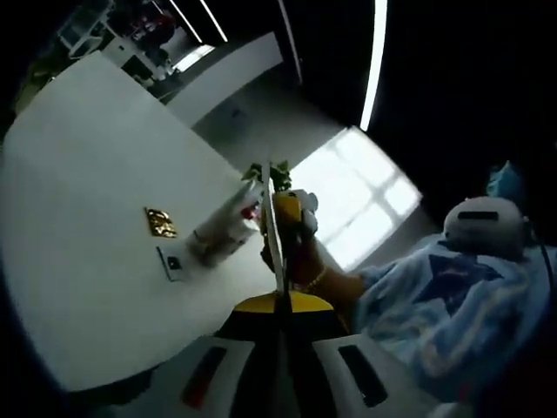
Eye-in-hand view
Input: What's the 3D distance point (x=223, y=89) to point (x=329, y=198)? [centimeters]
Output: Close to 251.0 cm.
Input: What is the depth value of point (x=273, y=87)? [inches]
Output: 129.4 in or so.
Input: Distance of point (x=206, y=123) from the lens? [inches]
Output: Somewhere near 129.6 in.
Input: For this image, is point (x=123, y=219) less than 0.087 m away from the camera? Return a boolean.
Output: False
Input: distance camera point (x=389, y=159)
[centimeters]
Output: It's about 256.4 cm away.
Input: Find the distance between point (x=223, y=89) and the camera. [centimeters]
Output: About 251.7 cm.
